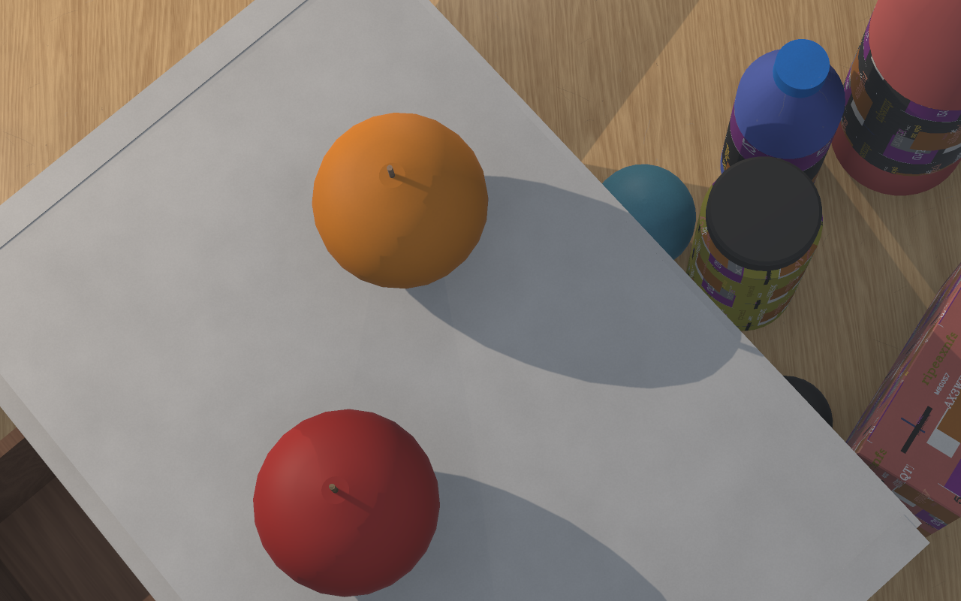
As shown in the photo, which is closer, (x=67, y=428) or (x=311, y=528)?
(x=311, y=528)

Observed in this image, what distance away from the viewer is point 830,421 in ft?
3.41

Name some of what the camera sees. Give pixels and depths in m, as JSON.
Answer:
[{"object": "jar", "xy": [755, 239], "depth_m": 0.953}]

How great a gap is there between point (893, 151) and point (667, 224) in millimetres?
142

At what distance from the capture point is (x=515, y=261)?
80.9cm

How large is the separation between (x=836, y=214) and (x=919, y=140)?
0.358ft

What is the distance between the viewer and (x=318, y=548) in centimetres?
71.2

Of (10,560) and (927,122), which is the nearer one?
(927,122)

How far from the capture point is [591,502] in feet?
2.55

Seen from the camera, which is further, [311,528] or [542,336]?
[542,336]

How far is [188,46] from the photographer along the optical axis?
1166 mm

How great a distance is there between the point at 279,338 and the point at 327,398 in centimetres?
3.7

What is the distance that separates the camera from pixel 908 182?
1.09 meters

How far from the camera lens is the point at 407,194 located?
29.27 inches

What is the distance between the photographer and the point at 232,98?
0.84 m

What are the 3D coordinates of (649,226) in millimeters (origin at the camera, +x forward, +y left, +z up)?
(1051, -103, 45)

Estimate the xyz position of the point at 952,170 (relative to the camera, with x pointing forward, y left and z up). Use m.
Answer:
(1.099, -0.301, 0.083)

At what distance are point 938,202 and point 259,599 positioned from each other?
1.820ft
